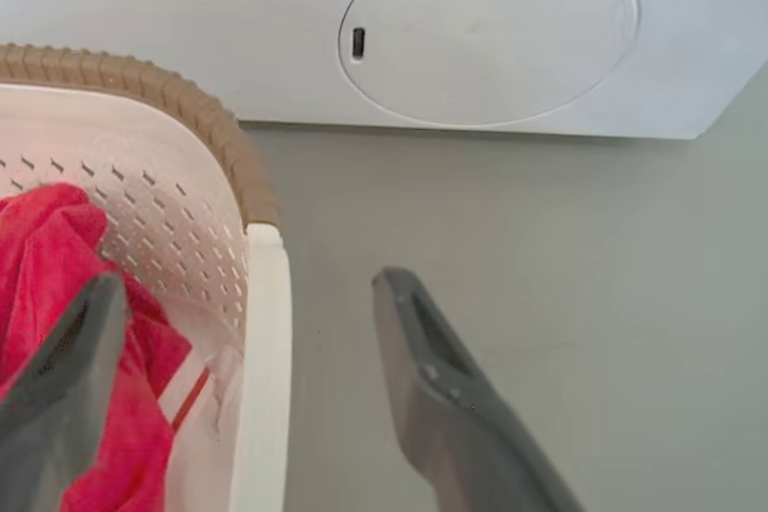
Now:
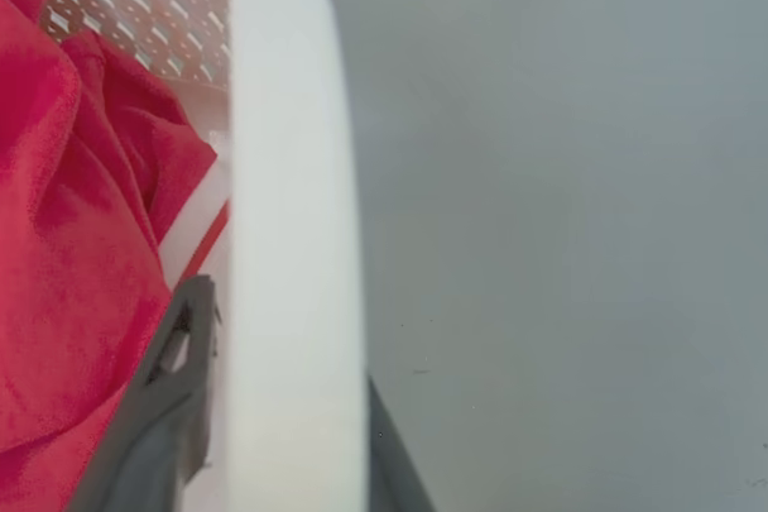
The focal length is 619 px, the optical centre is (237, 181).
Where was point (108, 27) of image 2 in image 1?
[118, 253]
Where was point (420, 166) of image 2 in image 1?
[322, 352]
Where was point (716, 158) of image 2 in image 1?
[510, 347]
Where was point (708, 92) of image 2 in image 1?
[500, 304]
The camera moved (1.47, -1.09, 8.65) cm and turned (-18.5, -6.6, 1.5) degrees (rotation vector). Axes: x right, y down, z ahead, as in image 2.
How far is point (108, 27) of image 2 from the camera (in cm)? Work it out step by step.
Same point in image 1: (118, 253)
Lens distortion: small
Corrected for the turn = (118, 253) rotated by (18.5, 6.6, -1.5) degrees = (189, 53)
Parallax in x = 189 - 108 = 81 px
Pixels from centre = 189 - 237 = -48 px
Depth = (focal length * move right - pixels from centre * move ahead) / parallax = (619 * 1.47 - (-48) * 8.65) / 81 = (909.93 - (-415.2)) / 81 = 1325.13 / 81 = 16.4 cm
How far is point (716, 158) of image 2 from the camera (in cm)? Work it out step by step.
Same point in image 1: (510, 347)
Lens distortion: too large to triangulate
Estimated depth: about 16.5 cm
